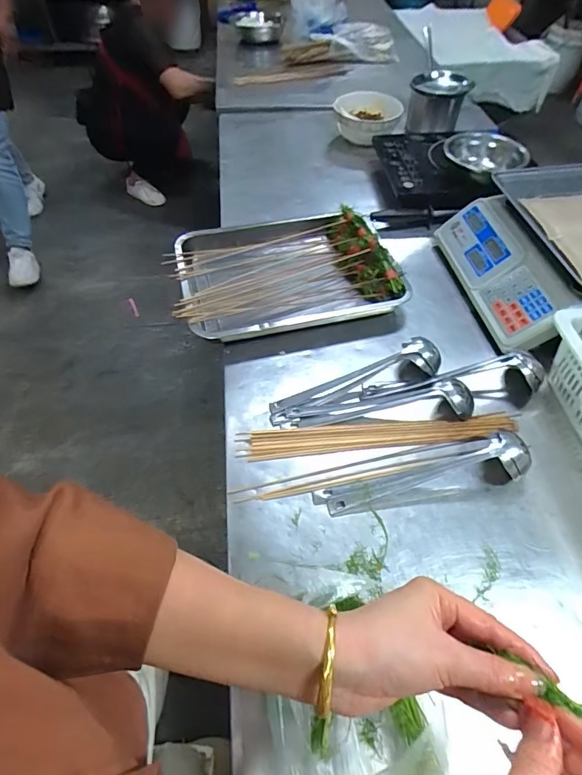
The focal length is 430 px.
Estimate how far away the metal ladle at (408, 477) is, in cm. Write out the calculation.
Edge pixels: (313, 499), (529, 452)
True size ≈ 29.4 cm
Size in the image = √((529 - 313)² + (499 - 452)²) = 221 px
Depth = focal length × true size / size in the image = 430 × 29.4 / 221 = 57.2 cm
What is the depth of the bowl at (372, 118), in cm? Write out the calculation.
Edge pixels: (332, 109), (404, 109)
True size ≈ 18.7 cm
Size in the image = 404 - 332 = 72 px
Depth = focal length × true size / size in the image = 430 × 18.7 / 72 = 111.7 cm
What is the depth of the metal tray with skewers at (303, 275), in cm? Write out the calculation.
Edge pixels: (172, 311), (403, 278)
True size ≈ 43.5 cm
Size in the image = √((403 - 172)² + (311 - 278)²) = 233 px
Depth = focal length × true size / size in the image = 430 × 43.5 / 233 = 80.3 cm
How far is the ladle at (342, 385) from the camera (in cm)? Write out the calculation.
Edge pixels: (269, 408), (439, 352)
True size ≈ 27.4 cm
Size in the image = √((439 - 269)² + (408 - 352)²) = 179 px
Depth = focal length × true size / size in the image = 430 × 27.4 / 179 = 65.8 cm
